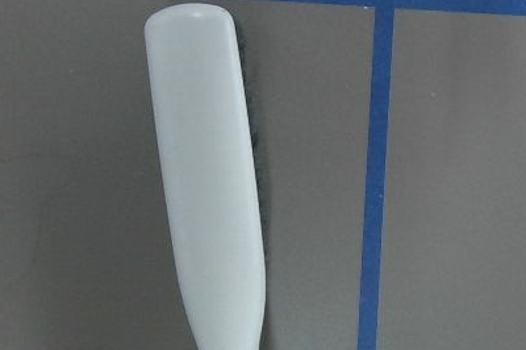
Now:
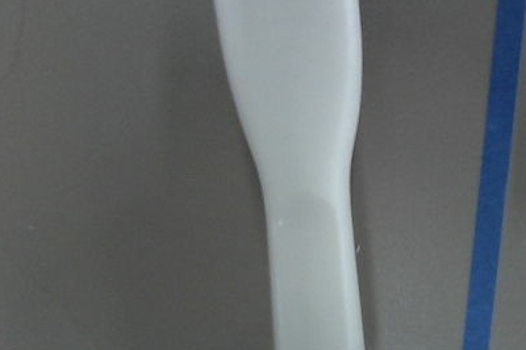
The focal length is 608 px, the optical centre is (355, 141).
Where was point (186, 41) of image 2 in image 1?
[156, 252]
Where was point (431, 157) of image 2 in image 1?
[322, 322]
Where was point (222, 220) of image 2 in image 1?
out of view
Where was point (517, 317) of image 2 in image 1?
out of view
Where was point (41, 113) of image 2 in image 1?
[55, 304]
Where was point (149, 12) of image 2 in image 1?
[131, 235]
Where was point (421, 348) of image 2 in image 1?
out of view
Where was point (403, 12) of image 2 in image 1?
[299, 228]
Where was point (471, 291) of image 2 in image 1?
out of view
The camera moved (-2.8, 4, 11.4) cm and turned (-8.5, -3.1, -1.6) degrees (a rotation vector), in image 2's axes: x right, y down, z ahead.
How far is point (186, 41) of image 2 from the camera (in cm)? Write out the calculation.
Same point in image 1: (156, 252)
Lens distortion: small
With the camera's turn undone = (156, 252) rotated by (8.5, 3.1, 1.6) degrees = (193, 155)
Parallax in y = 155 - 41 = 114 px
Pixels from centre = 155 - 141 = 14 px
Depth = (focal length * move down - pixels from centre * move ahead) / parallax = (608 * 4 - 14 * 11.4) / 114 = (2432 - 159.6) / 114 = 2272.4 / 114 = 19.9 cm
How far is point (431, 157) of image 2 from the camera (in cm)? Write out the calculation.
Same point in image 1: (322, 322)
Lens distortion: small
With the camera's turn undone = (322, 322) rotated by (8.5, 3.1, 1.6) degrees = (352, 227)
Parallax in x = 352 - 431 = -79 px
Pixels from centre = 352 - 355 = -3 px
Depth = (focal length * move right - pixels from centre * move ahead) / parallax = (608 * (-2.8) - (-3) * 11.4) / (-79) = (-1702.4 - (-34.2)) / (-79) = -1668.2 / (-79) = 21.1 cm
